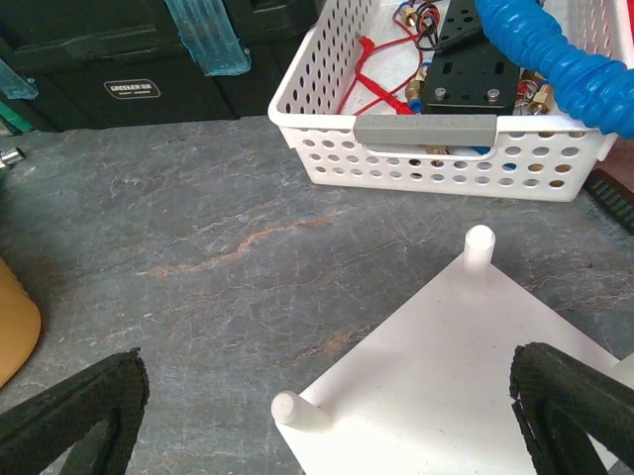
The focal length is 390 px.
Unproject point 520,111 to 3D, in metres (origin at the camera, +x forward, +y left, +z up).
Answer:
(0.295, -0.160, 0.096)

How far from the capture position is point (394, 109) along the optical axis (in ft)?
1.113

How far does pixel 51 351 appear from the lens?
0.993 ft

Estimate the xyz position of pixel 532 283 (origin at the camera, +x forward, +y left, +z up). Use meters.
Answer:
(0.235, -0.134, -0.029)

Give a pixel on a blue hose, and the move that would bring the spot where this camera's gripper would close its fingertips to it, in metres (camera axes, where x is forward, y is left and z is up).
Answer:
(555,59), offset (0.089, -0.116, 0.118)

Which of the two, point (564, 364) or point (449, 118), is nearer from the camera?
point (564, 364)

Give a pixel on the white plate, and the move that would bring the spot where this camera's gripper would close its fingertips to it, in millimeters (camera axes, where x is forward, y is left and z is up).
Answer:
(466, 376), offset (109, -80, -42)

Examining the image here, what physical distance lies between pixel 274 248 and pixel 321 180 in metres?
0.066

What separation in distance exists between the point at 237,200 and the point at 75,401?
0.899 ft

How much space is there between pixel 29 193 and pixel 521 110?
1.649 feet

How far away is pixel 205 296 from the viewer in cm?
29.3

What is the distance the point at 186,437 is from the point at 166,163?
0.852ft

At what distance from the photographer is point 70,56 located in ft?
1.136

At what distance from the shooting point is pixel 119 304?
0.311 metres

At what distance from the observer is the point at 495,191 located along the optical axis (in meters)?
0.262

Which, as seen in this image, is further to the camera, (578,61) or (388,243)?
(388,243)

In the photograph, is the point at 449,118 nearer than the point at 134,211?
Yes

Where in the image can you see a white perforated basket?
(436, 148)

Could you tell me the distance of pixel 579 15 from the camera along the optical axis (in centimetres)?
31.2

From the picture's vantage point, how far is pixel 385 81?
362 millimetres
